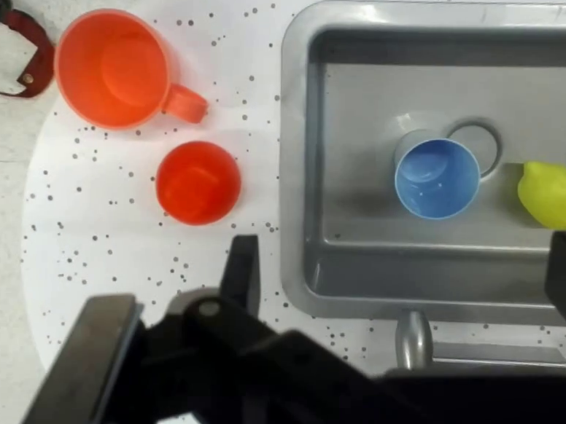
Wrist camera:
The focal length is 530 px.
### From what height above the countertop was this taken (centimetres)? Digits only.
30.5

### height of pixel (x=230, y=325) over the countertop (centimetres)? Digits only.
21.1

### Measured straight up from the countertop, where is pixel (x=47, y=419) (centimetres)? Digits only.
24.1

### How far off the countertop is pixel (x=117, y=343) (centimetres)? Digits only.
22.2

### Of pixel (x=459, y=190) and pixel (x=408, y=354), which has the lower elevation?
pixel (x=459, y=190)

